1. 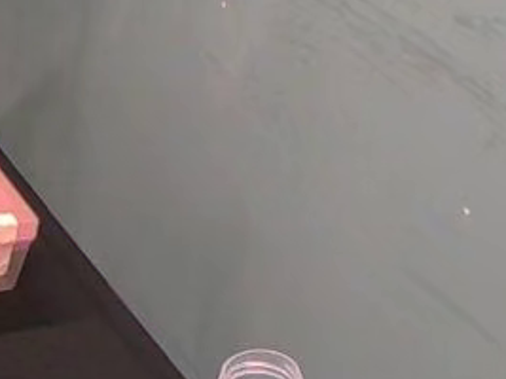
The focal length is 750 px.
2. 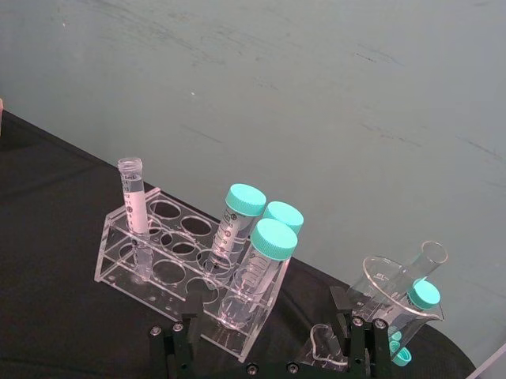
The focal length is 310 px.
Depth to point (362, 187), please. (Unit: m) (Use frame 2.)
About 0.719m
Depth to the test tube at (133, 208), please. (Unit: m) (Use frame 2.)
About 0.257m
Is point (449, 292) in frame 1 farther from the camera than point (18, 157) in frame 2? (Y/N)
Y
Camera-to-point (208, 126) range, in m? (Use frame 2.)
About 0.784m
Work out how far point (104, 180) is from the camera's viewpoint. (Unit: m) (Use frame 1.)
About 1.079m
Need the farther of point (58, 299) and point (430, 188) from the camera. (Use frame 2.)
Point (430, 188)
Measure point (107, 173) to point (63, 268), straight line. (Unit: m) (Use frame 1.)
About 0.589m
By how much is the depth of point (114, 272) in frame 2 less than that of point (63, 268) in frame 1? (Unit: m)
0.203m
